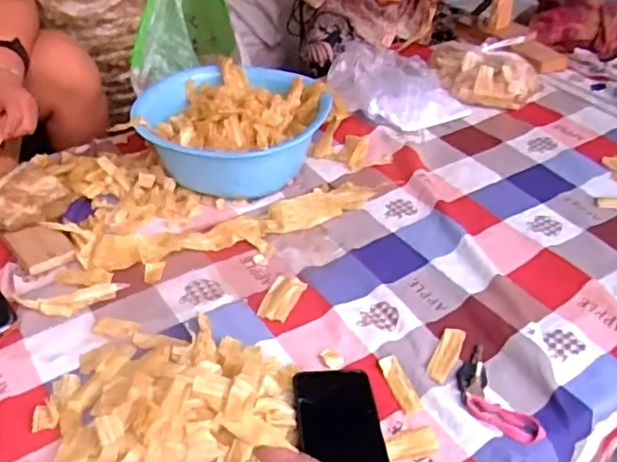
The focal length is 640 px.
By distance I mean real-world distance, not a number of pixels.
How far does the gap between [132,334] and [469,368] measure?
35.9 cm

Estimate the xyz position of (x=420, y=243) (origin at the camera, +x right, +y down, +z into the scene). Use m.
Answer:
(0.142, 0.016, 0.803)

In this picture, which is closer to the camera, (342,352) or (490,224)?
(342,352)

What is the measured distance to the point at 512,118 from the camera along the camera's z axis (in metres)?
1.035

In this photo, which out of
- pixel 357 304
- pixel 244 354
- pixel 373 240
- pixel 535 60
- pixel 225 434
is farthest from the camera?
pixel 535 60

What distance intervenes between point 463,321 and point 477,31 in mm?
756

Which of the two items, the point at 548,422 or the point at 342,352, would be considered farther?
the point at 342,352

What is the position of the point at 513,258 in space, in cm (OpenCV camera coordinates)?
(25.1, 3.3, 78.0)

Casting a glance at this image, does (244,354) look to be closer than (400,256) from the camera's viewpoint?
Yes

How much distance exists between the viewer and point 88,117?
1.143 metres

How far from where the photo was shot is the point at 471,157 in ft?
3.120

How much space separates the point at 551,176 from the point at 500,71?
0.714ft

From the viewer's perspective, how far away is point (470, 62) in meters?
1.039

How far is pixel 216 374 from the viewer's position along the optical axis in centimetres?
61.5

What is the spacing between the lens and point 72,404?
2.019 ft

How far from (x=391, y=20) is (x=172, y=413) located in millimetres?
1136

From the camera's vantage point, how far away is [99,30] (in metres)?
1.335

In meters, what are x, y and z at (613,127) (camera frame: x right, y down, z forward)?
(0.480, -0.163, 1.001)

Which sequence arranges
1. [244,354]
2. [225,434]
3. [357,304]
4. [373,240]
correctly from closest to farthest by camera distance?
1. [225,434]
2. [244,354]
3. [357,304]
4. [373,240]

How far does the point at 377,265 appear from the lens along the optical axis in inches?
30.40

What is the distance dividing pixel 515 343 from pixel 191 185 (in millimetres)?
450

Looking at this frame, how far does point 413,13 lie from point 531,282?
35.37 inches

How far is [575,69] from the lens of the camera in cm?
113.5
